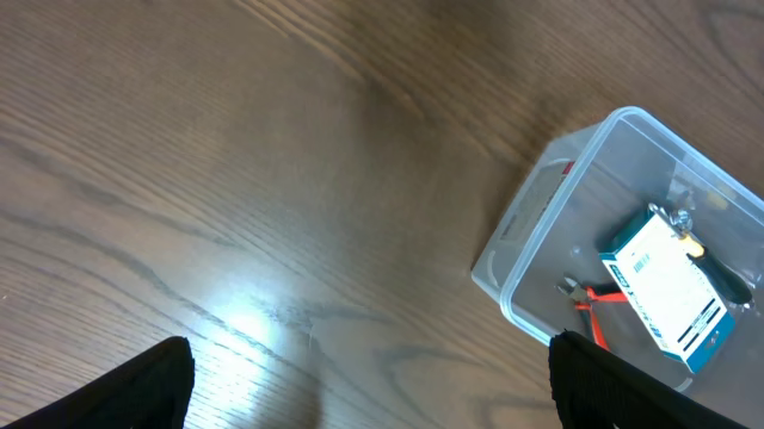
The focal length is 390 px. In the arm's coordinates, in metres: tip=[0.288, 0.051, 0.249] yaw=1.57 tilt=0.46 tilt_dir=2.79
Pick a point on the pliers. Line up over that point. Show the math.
Pliers: pixel (585, 296)
Where the gripper would land: (335, 243)
Offset right in the picture ≈ 0.250 m
Offset up in the picture ≈ -0.056 m
Picture right, in the arm's axes = (cos(yaw), sin(yaw)) = (cos(1.57), sin(1.57)) = (0.001, 1.000)
Picture up, in the arm's axes = (-sin(yaw), cos(yaw)) = (-1.000, 0.001)
Move = offset right × picture right + offset up × picture up = 0.250 × (0.001, 1.000) + (-0.056) × (-1.000, 0.001) = (0.056, 0.250) m
Goal = tip + move = (0.288, 0.051) + (0.056, 0.250) = (0.344, 0.301) m
Length of the move = √(0.056² + 0.250²) = 0.256 m
Lined up before moving (within 0.02 m)? 0.256 ≥ 0.02, so no
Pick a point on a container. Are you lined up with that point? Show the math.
Container: pixel (618, 166)
Where the gripper would land: (335, 243)
Offset right in the picture ≈ 0.281 m
Offset up in the picture ≈ 0.075 m
Picture right, in the arm's axes = (cos(yaw), sin(yaw)) = (cos(1.57), sin(1.57)) = (0.001, 1.000)
Picture up, in the arm's axes = (-sin(yaw), cos(yaw)) = (-1.000, 0.001)
Move = offset right × picture right + offset up × picture up = 0.281 × (0.001, 1.000) + 0.075 × (-1.000, 0.001) = (-0.075, 0.281) m
Goal = tip + move = (0.288, 0.051) + (-0.075, 0.281) = (0.213, 0.332) m
Length of the move = √((-0.075)² + 0.281²) = 0.291 m
Lined up (within 0.02 m)? 0.291 ≥ 0.02, so no
